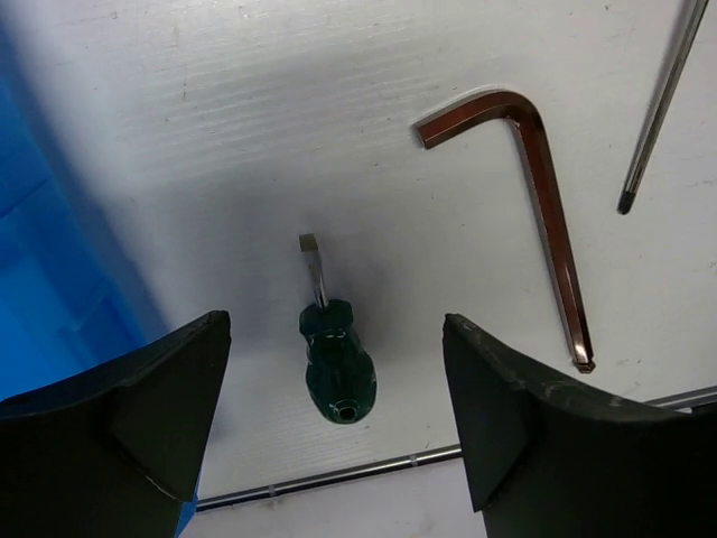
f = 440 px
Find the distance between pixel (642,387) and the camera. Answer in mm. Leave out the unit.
280

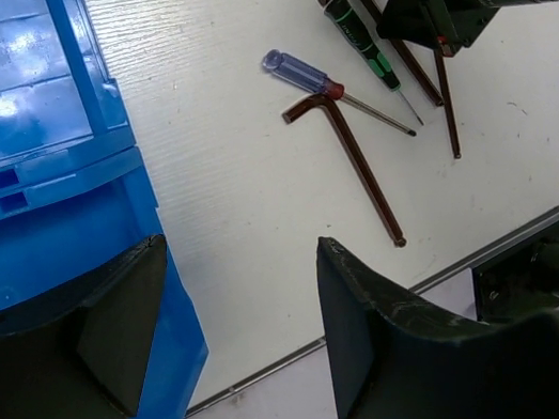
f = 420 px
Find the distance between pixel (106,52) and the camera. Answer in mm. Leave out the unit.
284

